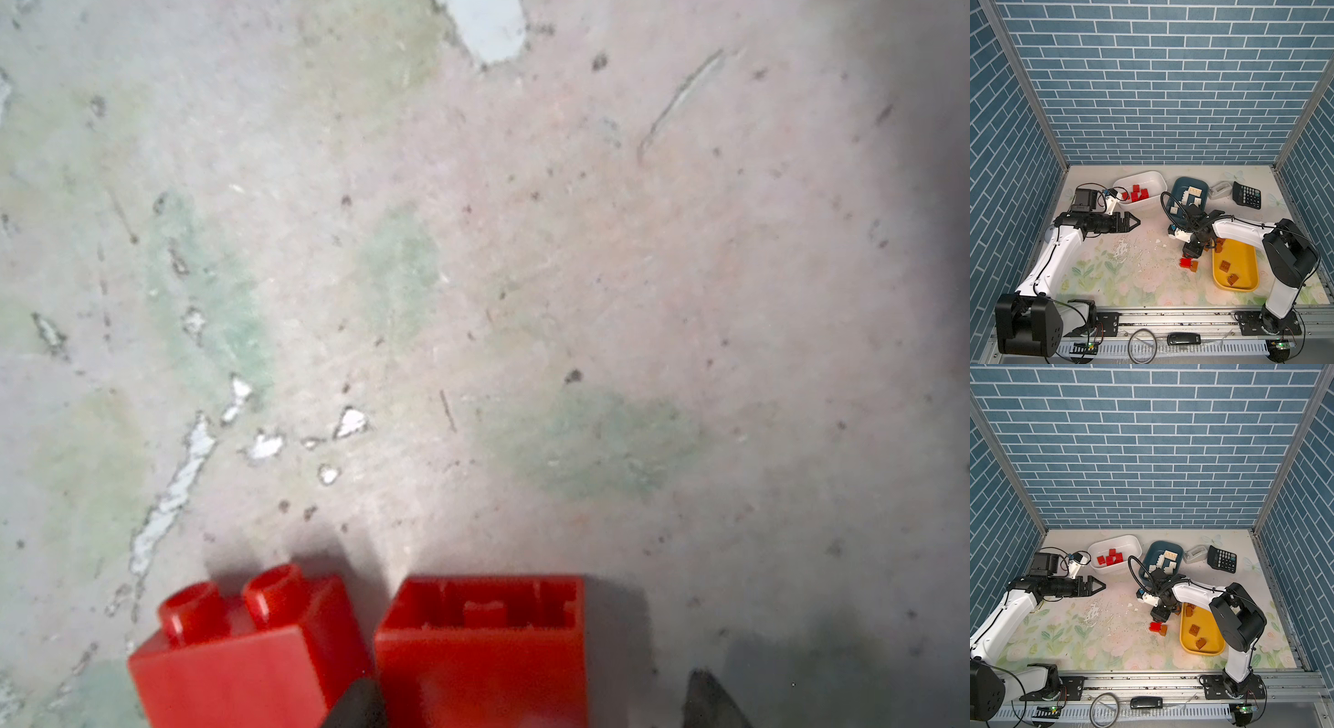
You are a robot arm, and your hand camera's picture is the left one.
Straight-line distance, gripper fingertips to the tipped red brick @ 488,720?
0.2 in
